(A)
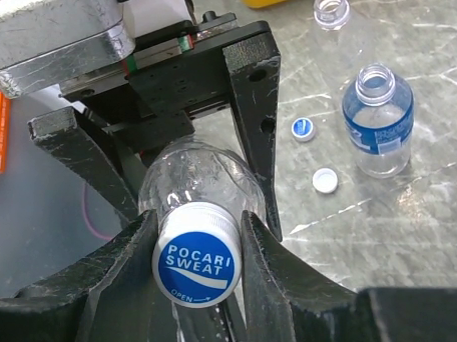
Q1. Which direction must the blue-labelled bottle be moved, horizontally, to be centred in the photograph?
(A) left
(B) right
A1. (A)

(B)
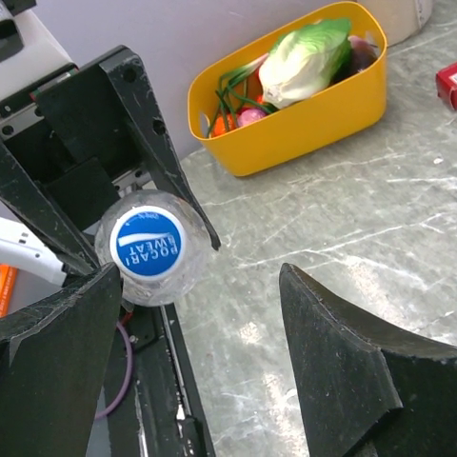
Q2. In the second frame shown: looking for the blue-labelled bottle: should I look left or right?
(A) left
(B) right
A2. (A)

